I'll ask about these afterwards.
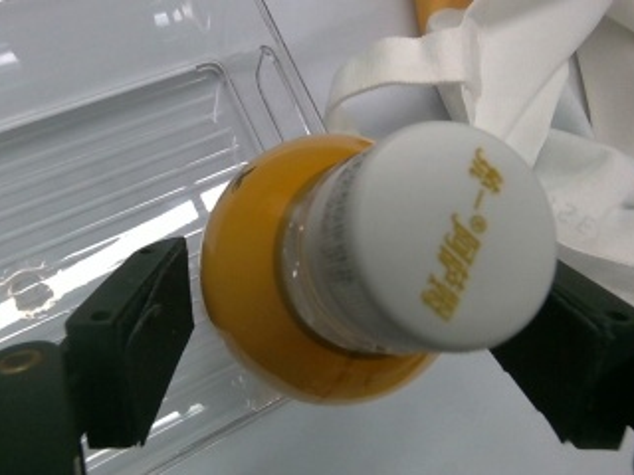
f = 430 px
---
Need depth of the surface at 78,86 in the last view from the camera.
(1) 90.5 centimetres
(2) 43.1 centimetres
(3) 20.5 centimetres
(3) 20.5 centimetres
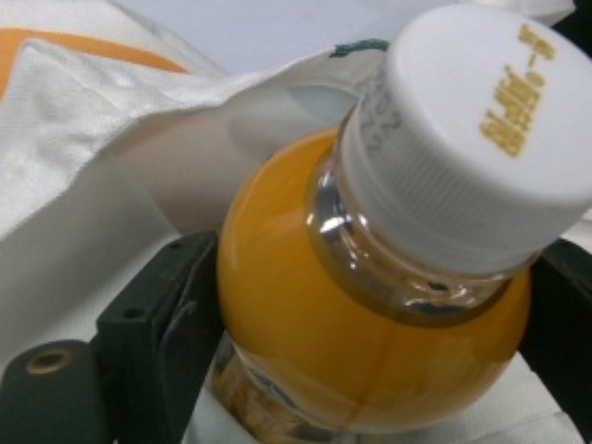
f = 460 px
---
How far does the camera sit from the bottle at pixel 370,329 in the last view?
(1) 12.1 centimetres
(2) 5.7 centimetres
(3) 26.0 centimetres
(2) 5.7 centimetres
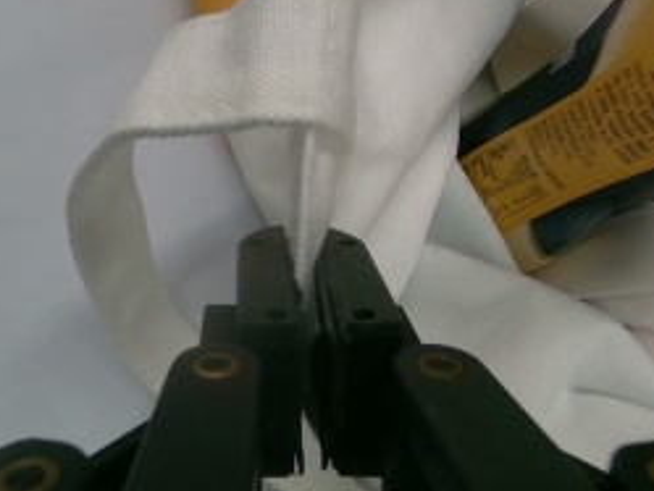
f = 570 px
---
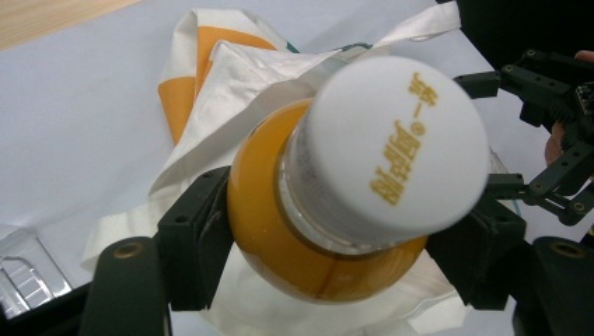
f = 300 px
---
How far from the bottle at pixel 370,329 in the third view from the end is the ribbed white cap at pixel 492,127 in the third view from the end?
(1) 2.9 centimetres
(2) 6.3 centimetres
(1) 2.9 centimetres
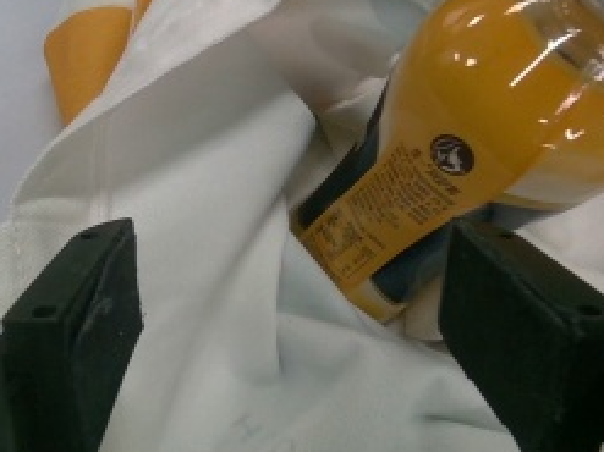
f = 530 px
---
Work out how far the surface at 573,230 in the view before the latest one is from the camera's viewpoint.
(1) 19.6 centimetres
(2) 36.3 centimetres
(2) 36.3 centimetres
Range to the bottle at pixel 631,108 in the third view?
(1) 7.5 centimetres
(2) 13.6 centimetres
(2) 13.6 centimetres
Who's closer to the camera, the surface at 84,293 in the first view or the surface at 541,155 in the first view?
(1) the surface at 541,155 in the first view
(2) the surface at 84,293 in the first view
(2) the surface at 84,293 in the first view
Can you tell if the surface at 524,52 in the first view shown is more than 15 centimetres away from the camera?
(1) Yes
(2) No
(1) Yes
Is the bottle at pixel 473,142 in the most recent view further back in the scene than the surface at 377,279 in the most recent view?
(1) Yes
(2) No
(2) No
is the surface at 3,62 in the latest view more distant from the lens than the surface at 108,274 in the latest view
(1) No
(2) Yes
(2) Yes
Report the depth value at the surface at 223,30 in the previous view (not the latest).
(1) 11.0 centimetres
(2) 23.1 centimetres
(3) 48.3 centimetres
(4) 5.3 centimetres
(2) 23.1 centimetres
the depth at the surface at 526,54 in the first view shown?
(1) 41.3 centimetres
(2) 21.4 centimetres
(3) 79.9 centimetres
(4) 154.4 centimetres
(2) 21.4 centimetres
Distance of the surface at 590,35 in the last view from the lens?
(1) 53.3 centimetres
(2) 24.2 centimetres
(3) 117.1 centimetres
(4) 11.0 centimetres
(4) 11.0 centimetres
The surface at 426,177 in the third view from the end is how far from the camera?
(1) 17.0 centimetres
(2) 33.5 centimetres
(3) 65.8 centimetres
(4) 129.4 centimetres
(1) 17.0 centimetres
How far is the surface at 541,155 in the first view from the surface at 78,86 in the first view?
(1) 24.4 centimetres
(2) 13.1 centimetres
(1) 24.4 centimetres
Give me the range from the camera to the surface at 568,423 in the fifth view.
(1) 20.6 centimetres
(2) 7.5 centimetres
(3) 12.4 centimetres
(2) 7.5 centimetres
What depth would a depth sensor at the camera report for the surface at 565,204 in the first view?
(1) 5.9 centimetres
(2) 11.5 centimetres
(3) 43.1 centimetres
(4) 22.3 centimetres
(4) 22.3 centimetres
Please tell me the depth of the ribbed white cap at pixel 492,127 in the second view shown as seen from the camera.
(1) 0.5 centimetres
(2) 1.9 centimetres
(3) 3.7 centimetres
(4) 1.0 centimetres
(3) 3.7 centimetres
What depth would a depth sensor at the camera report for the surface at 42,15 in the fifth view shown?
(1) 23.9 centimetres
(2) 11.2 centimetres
(1) 23.9 centimetres
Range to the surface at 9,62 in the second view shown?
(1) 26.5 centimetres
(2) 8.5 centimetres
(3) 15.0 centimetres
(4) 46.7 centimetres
(3) 15.0 centimetres
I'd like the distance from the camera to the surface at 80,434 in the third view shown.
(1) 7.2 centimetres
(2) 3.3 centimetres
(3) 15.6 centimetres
(3) 15.6 centimetres
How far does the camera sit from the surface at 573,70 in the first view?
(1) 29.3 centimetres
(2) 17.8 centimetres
(1) 29.3 centimetres
